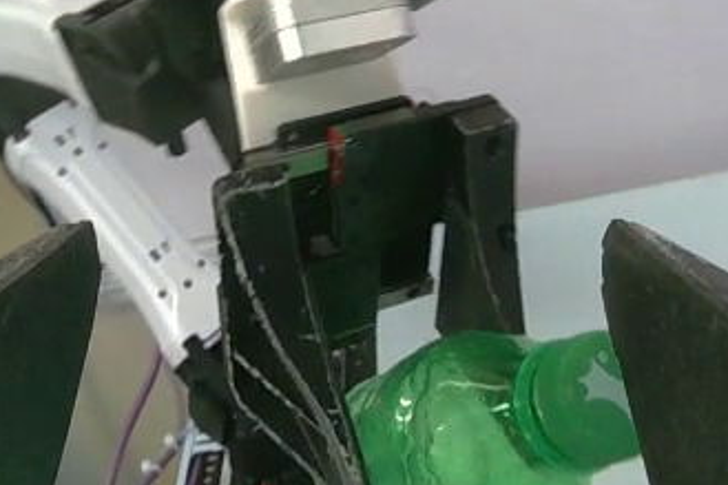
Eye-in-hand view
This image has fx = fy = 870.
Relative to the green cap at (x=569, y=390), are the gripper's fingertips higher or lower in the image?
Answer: Higher
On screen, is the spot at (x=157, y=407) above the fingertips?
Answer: No
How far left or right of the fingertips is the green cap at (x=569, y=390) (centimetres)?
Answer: Right: 5.0 centimetres
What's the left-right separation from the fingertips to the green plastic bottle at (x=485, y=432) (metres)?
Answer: Right: 0.035 metres
